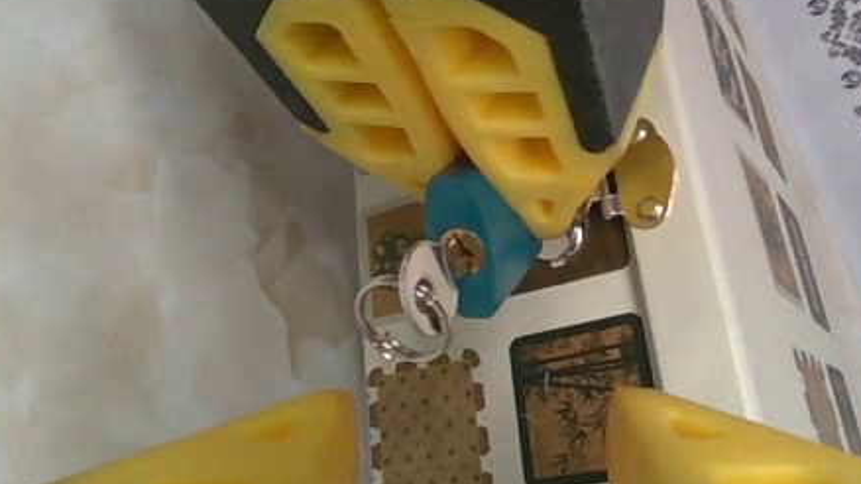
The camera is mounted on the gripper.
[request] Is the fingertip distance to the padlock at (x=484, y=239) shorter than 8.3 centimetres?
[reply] Yep
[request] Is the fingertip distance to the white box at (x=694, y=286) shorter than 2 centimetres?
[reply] Nope
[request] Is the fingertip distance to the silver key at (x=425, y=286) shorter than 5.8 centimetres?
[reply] Yep
